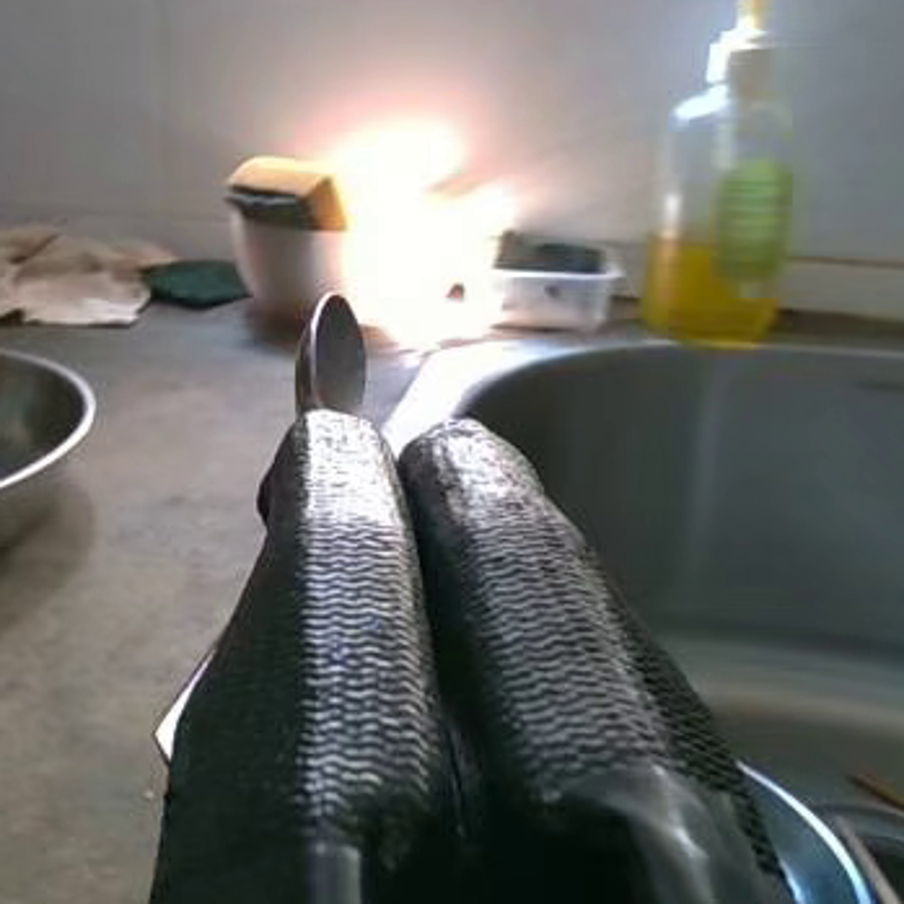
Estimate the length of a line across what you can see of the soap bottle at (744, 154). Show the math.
True size ≈ 5.9 cm
Opposite edges: (667, 143), (787, 160)
Size in the image = √((787 − 667)² + (160 − 143)²) = 121 px
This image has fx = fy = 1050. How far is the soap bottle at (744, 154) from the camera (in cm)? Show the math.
Distance from the camera = focal length × true size ÷ size in the image = 1050 × 5.9 ÷ 121 = 51.2 cm
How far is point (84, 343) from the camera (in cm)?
55.5
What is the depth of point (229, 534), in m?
0.341
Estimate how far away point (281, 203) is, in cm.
55.2
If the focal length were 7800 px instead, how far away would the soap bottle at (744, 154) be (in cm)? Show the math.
Distance from the camera = focal length × true size ÷ size in the image = 7800 × 5.9 ÷ 121 = 380.3 cm
